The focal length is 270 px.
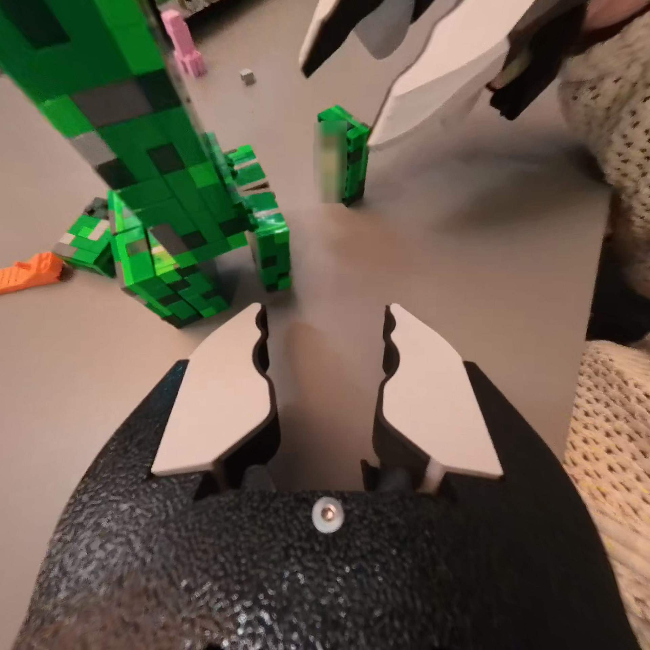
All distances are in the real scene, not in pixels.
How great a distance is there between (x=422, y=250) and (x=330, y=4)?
12.7 centimetres

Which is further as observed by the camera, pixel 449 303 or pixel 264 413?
pixel 449 303

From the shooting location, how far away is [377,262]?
181 mm

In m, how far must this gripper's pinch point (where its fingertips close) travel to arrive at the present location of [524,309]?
0.121

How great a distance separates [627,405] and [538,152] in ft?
0.636

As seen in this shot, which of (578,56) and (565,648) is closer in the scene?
(565,648)

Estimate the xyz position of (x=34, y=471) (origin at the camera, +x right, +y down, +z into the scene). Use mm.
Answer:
(-145, 73, 136)

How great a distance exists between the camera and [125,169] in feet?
0.273

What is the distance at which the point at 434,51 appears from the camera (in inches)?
4.12

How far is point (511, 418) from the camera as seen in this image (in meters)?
0.072

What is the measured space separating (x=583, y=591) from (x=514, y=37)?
0.511 ft

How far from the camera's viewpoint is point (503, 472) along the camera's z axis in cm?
6.0

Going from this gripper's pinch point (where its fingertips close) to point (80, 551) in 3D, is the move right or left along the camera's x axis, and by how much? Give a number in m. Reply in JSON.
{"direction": "left", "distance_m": 0.044}

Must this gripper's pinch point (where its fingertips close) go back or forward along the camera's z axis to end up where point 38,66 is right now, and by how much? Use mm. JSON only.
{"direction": "back", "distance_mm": 84}

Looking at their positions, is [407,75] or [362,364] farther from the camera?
[362,364]

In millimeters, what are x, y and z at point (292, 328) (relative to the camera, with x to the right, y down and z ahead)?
(-20, 2, 164)

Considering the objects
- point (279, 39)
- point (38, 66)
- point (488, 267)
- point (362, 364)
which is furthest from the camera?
point (279, 39)

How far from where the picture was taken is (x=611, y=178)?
7.53 inches

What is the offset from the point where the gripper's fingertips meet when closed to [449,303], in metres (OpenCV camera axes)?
(0.076, -0.004, 0.023)

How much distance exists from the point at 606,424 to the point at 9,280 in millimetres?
389

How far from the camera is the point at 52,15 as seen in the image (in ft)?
0.182

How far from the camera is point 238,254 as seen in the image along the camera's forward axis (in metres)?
0.186

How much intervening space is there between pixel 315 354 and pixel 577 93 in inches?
9.15

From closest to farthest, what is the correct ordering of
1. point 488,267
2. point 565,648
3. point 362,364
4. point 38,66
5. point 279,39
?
point 565,648
point 38,66
point 362,364
point 488,267
point 279,39

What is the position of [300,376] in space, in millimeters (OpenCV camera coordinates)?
(-14, 29, 152)

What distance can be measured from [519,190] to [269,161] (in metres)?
0.192

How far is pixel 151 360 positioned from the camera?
0.158m
